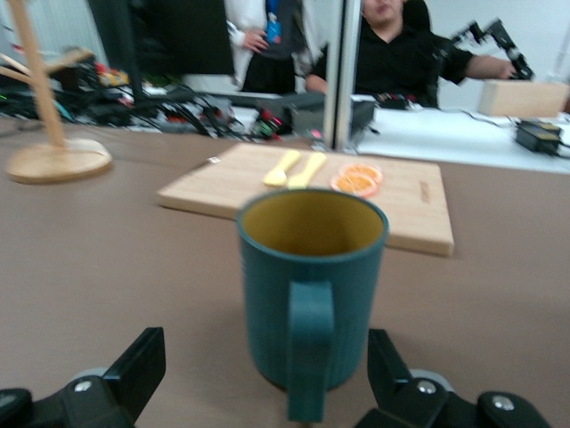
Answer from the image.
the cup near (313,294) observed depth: 153 mm
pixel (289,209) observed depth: 224 mm
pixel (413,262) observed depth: 319 mm
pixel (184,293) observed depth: 275 mm
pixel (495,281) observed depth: 296 mm
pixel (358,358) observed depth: 208 mm
